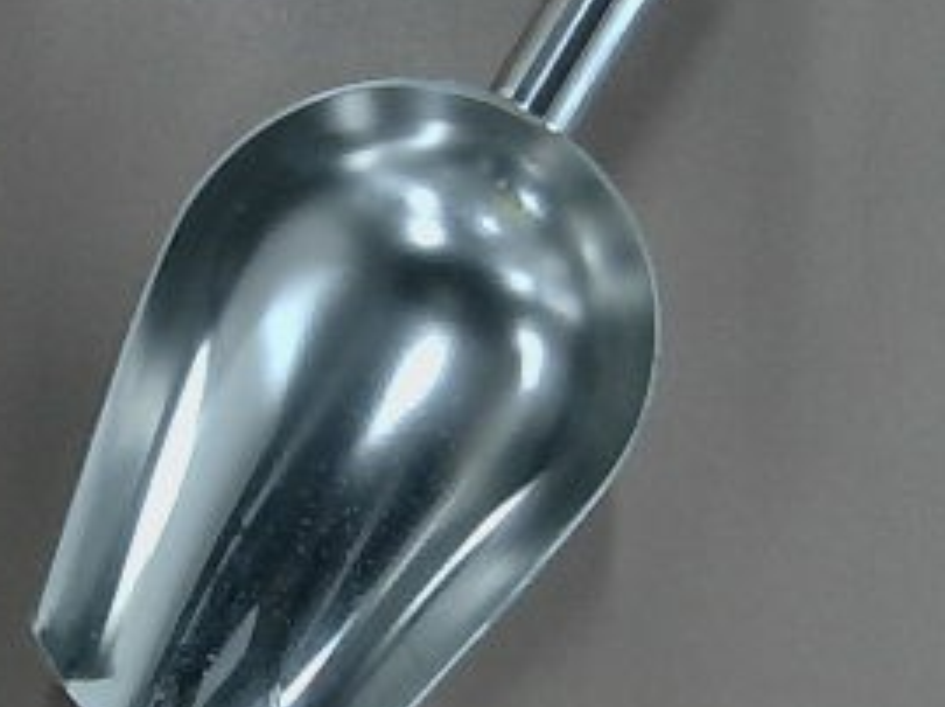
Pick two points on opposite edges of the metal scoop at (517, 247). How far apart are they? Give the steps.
Actual size ~ 8.1 cm
Opposite edges: (270, 123), (655, 316)
Size in the image = sqrt((655 - 270)**2 + (316 - 123)**2) = 431 px
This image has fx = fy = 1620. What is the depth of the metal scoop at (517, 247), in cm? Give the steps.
Depth = focal length * actual size / size in the image = 1620 * 8.1 / 431 = 30.4 cm
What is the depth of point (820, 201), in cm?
34.6
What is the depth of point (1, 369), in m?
0.34
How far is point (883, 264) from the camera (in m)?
0.34
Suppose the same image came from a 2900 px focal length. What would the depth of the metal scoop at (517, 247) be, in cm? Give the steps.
Depth = focal length * actual size / size in the image = 2900 * 8.1 / 431 = 54.5 cm
